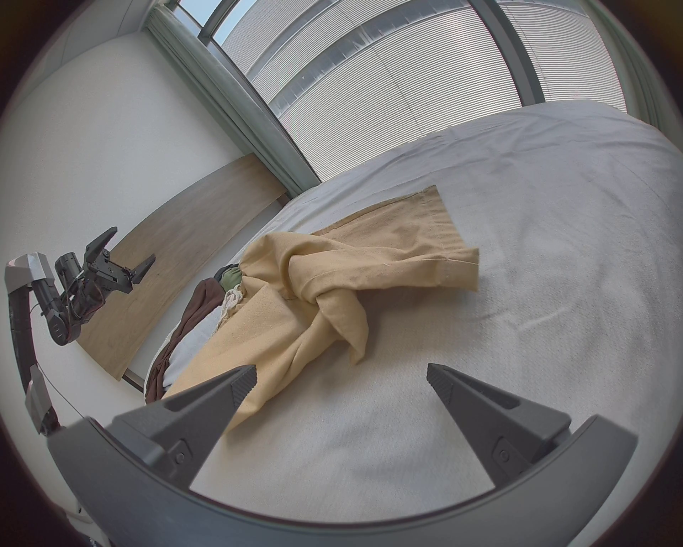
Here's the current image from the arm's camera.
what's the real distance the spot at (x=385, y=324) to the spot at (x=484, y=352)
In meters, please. about 0.071 m
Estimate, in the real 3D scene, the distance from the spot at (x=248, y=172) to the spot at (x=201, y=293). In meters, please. about 0.972 m
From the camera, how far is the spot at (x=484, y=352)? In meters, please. about 0.084 m
